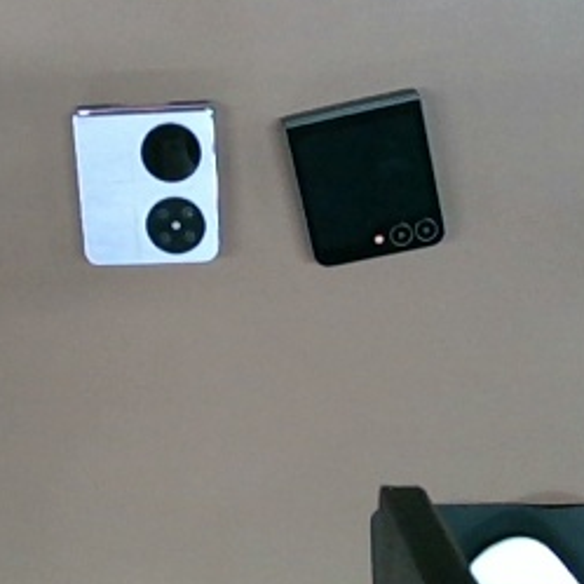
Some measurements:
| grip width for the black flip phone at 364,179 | 7.0 centimeters. |
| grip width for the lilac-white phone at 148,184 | 7.5 centimeters. |
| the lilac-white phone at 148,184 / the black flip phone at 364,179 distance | 11.3 centimeters. |
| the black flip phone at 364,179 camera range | 47.4 centimeters. |
